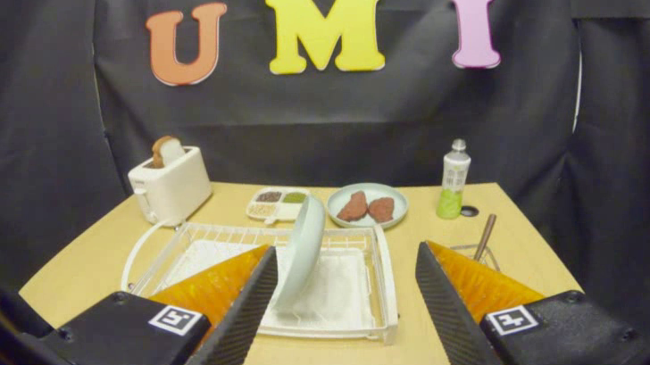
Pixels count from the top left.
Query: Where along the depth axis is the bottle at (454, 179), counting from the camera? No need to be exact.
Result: Its depth is about 583 millimetres.
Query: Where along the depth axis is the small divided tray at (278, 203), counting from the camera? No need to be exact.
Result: Its depth is about 731 millimetres.
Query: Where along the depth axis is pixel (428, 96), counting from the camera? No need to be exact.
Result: Its depth is about 767 millimetres.
